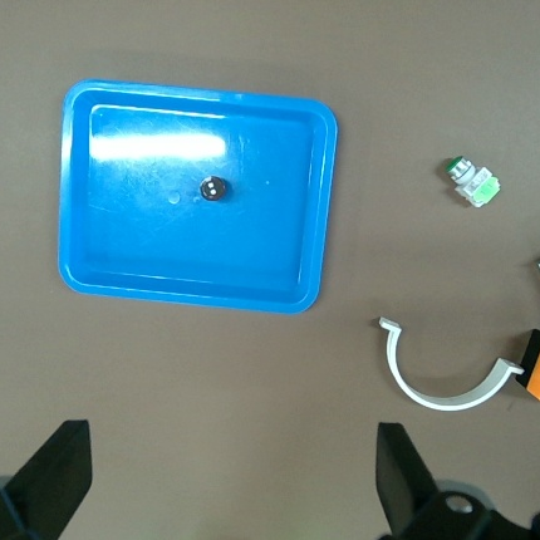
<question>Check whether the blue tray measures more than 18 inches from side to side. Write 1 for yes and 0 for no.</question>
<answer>0</answer>
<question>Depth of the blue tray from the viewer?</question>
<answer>Somewhere near 24.9 inches.</answer>
